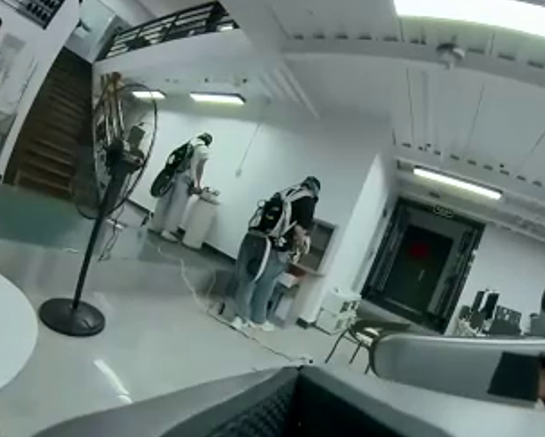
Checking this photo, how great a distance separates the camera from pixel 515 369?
77 mm

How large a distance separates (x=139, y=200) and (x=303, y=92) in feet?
12.321

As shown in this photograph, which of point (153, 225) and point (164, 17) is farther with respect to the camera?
point (164, 17)

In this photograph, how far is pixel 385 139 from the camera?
3318 millimetres

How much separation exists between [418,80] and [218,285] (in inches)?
119.79

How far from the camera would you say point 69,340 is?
4.013 feet

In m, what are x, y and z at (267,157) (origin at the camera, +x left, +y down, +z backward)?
(0.085, -0.895, -3.914)

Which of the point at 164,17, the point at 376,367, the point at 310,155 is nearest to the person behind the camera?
the point at 376,367

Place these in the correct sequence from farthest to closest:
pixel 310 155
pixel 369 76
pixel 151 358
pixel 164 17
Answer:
pixel 164 17
pixel 310 155
pixel 369 76
pixel 151 358

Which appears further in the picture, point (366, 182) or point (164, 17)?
point (164, 17)

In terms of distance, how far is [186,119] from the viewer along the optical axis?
505.5cm

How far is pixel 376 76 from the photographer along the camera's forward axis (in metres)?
2.557

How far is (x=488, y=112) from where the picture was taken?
2.129 meters

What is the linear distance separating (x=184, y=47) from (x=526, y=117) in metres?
4.387

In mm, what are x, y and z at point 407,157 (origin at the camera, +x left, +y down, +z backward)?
(-1997, -942, -3706)

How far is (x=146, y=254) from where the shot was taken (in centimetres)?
253.1

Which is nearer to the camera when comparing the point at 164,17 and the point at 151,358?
the point at 151,358

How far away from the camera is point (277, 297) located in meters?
2.951

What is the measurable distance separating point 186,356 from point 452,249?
5.421m

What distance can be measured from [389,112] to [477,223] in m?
3.275

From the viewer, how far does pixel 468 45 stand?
1.593 m

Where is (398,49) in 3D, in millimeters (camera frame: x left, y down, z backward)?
(-1020, -1439, -1930)

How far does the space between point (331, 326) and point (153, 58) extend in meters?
5.024
